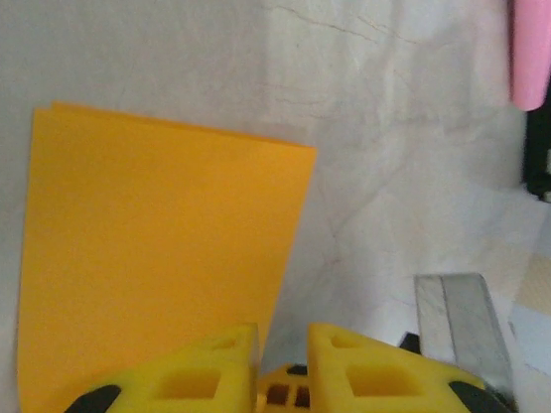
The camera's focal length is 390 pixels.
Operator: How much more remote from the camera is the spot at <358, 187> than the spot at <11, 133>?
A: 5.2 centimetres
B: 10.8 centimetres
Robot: B
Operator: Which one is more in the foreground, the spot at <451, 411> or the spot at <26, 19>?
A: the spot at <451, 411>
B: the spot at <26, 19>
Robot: A
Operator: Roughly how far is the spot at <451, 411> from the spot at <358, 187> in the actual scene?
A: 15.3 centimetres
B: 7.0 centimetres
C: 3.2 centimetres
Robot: A
